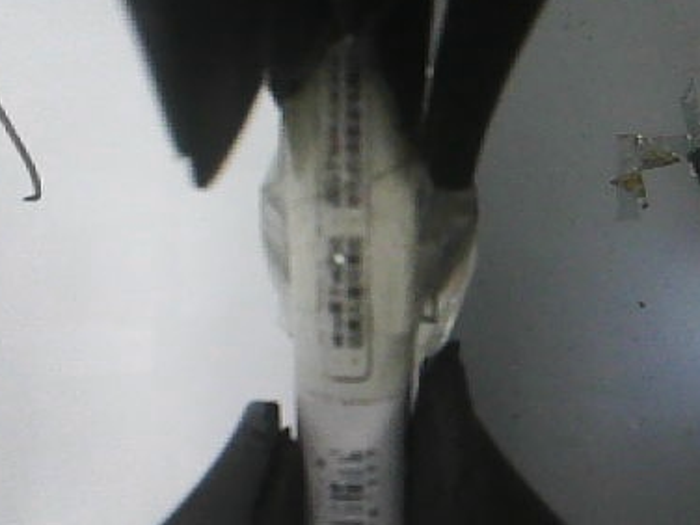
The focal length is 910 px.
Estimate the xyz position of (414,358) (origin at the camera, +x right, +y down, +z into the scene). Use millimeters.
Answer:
(8, 12, 113)

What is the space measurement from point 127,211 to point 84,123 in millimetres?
34

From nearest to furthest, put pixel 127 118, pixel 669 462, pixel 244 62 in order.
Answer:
pixel 244 62
pixel 127 118
pixel 669 462

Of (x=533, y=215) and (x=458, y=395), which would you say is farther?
(x=533, y=215)

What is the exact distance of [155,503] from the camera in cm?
33.0

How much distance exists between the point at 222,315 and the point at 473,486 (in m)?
0.27

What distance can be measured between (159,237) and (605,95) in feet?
2.63

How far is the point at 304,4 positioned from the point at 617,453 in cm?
97.3

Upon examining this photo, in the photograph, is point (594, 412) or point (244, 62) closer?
point (244, 62)

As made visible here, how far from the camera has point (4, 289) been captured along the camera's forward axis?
1.010 feet

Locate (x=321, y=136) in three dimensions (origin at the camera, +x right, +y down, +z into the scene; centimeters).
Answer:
(-0.3, -1.4, 10.0)

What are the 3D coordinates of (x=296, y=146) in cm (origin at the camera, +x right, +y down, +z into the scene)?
(-0.6, -1.3, 10.1)

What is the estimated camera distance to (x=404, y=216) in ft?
0.34

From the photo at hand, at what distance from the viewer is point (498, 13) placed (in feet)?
0.28

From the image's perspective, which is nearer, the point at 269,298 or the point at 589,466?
the point at 269,298

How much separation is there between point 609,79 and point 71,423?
0.86 meters

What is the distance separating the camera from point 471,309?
1052mm

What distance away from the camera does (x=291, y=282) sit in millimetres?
107

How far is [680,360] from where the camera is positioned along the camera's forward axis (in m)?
0.98

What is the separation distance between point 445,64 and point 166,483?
0.884 feet

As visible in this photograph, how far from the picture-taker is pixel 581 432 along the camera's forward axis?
1.00 m

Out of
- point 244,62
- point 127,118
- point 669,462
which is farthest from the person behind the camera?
point 669,462

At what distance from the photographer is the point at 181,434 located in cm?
33.8
